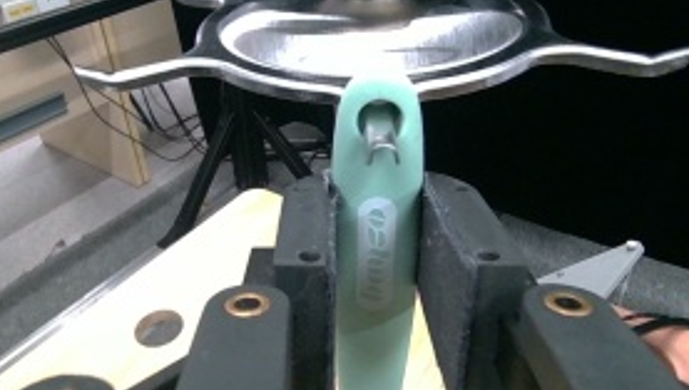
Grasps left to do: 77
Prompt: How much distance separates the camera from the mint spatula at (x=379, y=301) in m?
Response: ~0.12 m

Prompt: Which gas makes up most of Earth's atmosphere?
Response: Nitrogen

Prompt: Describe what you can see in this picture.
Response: A dark gripper holds a pale green object with a hole near its end, in front of a shiny metal piece with curved arms. Below is a light wooden surface with a round hole in it, and behind are black tripod-like legs, cables and some wooden furniture. Part of a person's hand or arm shows at the right edge.

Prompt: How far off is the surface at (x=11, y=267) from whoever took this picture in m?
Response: ~1.49 m

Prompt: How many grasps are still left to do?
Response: There are 77 grasps left to do.

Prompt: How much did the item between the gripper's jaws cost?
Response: I can't tell its price from the photo.

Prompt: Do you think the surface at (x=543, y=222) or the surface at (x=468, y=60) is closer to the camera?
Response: The surface at (x=468, y=60)

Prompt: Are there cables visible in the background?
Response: Yes, there are dark cables on the left side of the background.

